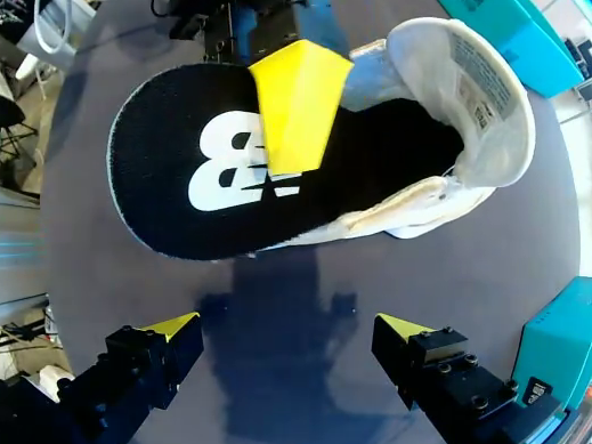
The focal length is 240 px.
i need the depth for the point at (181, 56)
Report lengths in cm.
approximately 19.8 cm
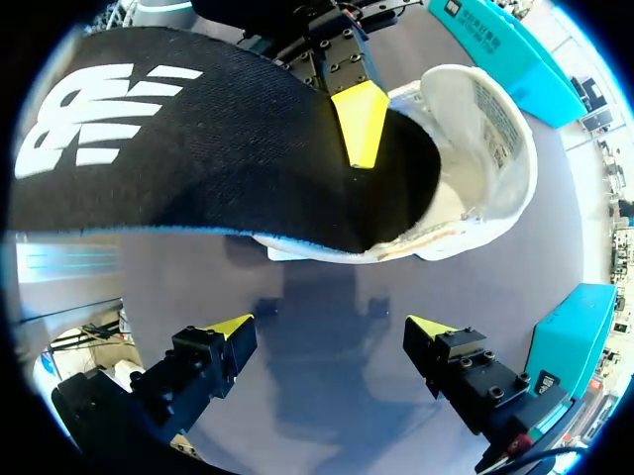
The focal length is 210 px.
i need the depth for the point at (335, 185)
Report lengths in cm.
approximately 7.5 cm
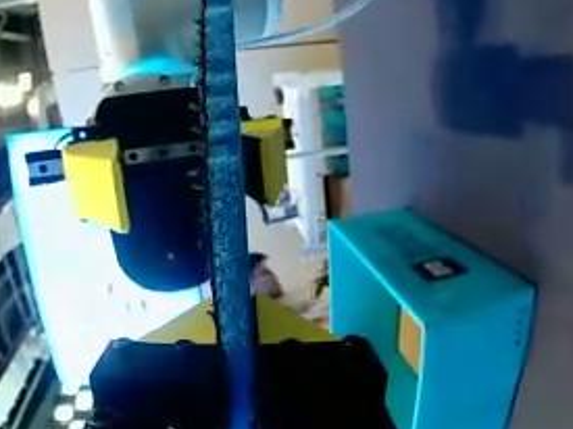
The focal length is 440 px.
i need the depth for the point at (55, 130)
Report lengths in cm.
approximately 138.0 cm
